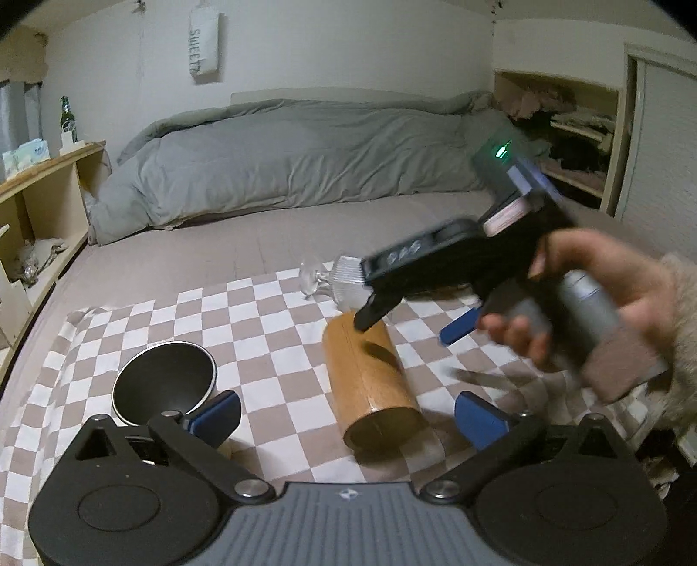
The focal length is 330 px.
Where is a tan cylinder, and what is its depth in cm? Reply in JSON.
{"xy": [376, 407], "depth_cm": 22.8}
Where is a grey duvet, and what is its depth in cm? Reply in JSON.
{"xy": [272, 154], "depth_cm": 92.7}
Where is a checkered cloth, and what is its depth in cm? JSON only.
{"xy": [260, 329], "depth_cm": 39.4}
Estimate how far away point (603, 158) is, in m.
1.04
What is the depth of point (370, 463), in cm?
25.7
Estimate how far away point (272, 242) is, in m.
0.78
